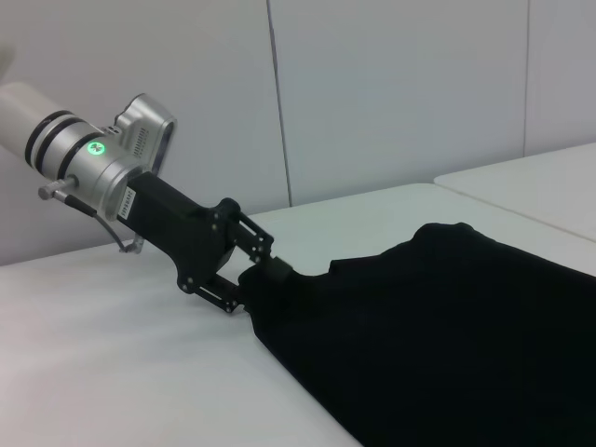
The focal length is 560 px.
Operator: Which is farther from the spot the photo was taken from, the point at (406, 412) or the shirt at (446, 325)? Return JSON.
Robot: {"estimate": "shirt at (446, 325)"}
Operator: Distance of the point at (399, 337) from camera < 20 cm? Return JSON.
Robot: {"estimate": false}
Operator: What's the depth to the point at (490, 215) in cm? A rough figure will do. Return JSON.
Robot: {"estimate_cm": 66}
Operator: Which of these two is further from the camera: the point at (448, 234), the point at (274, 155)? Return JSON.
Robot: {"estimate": "point at (274, 155)"}
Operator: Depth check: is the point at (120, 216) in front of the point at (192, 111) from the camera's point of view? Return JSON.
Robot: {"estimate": true}
